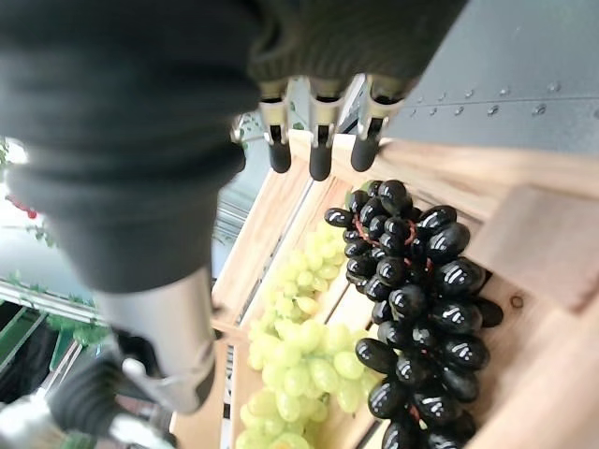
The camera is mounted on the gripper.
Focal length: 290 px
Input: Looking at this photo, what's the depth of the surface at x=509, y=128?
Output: Somewhere near 244 millimetres.
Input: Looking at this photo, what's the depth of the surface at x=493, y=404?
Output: Somewhere near 143 millimetres.
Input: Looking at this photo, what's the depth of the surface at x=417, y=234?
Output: Somewhere near 177 millimetres.
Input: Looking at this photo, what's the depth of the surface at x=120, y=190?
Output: Somewhere near 63 millimetres.
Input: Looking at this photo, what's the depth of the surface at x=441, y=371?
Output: Somewhere near 148 millimetres.
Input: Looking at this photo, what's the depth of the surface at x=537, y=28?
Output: Somewhere near 261 millimetres.
